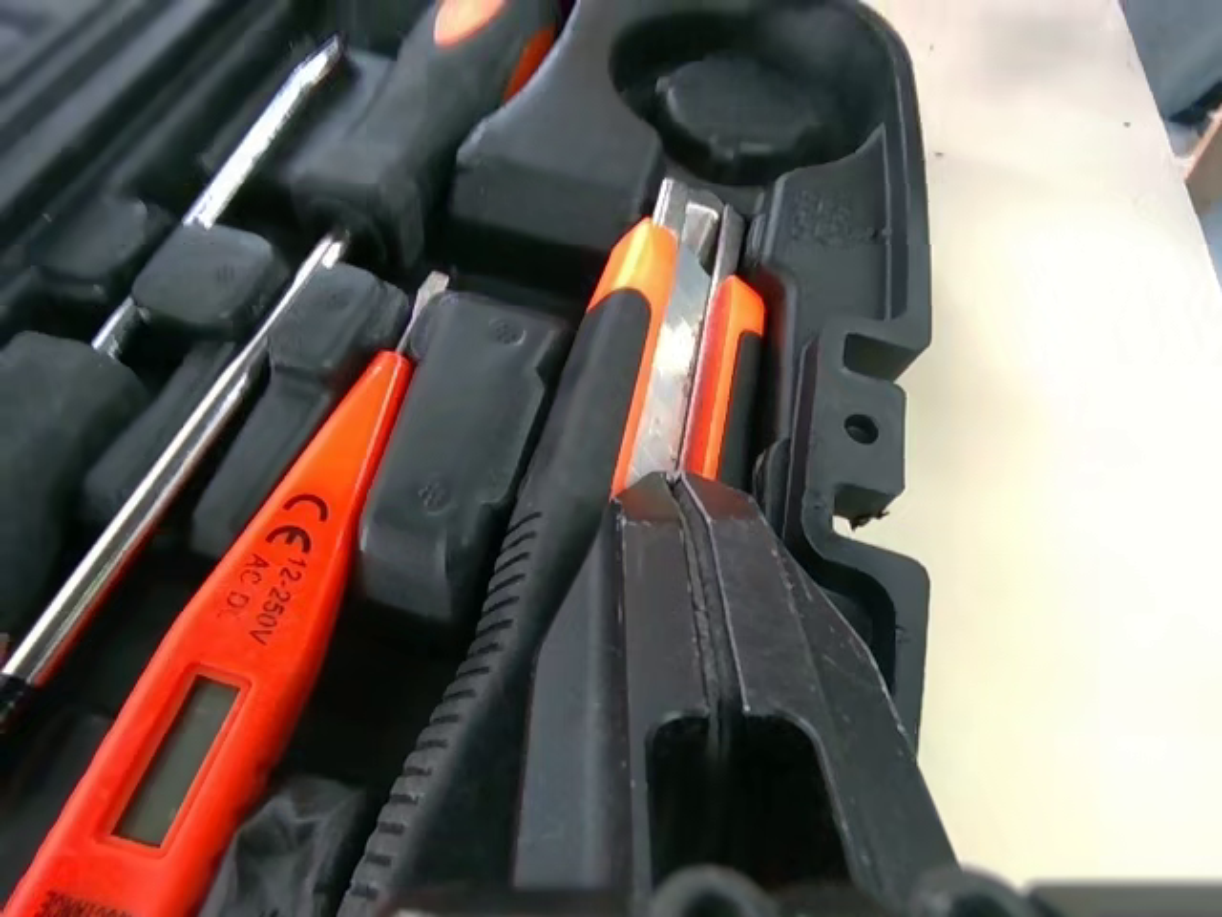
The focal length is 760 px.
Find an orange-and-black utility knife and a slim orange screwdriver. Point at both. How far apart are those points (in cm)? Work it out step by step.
Orange-and-black utility knife: pixel (659, 362), depth ≈ 11.0 cm
Slim orange screwdriver: pixel (239, 633), depth ≈ 8.6 cm
Offset across the image ≈ 6.0 cm
Depth offset = 11.0 − 8.6 = 2.4 cm
Total distance = √(offset across the image² + depth offset²) = √(6.0² + 2.4²) = 6.5 cm
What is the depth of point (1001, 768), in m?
0.10
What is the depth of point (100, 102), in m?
0.12
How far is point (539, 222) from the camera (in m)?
0.13
